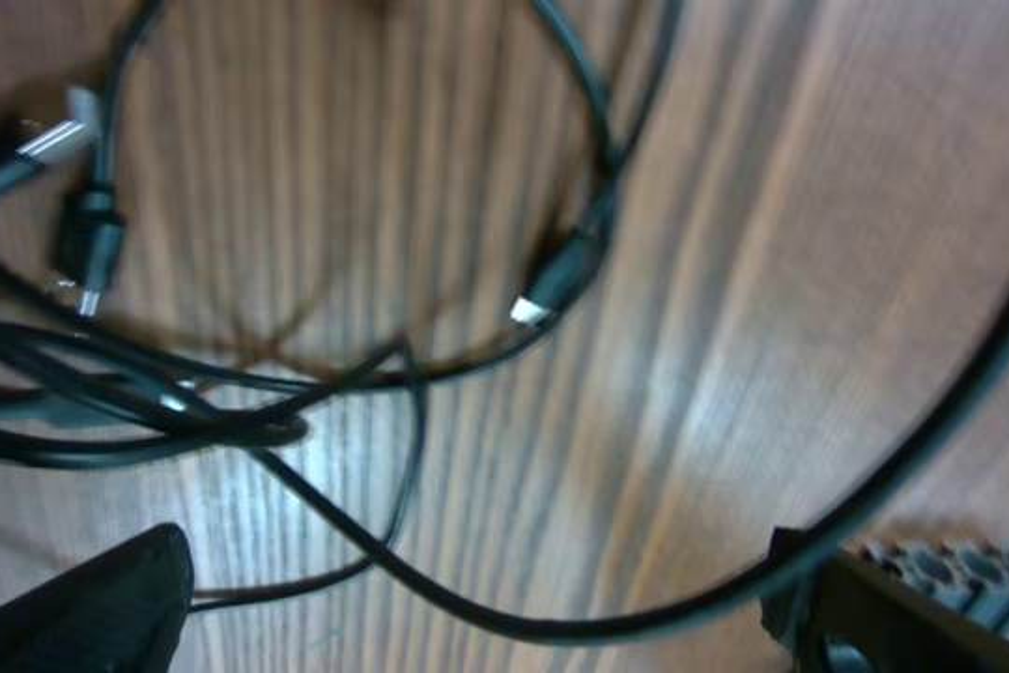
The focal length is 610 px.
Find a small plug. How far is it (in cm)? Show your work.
Pixel: (88, 243)
Edges: (54, 240), (118, 256)
Span in pixels = √((118 − 54)² + (256 − 240)²) = 66 px
Actual span ≈ 1.4 cm
Depth = focal length × actual span ÷ span in pixels = 610 × 1.4 ÷ 66 = 12.9 cm
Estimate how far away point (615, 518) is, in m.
0.194
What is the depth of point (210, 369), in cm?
15.0
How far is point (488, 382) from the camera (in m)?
0.163
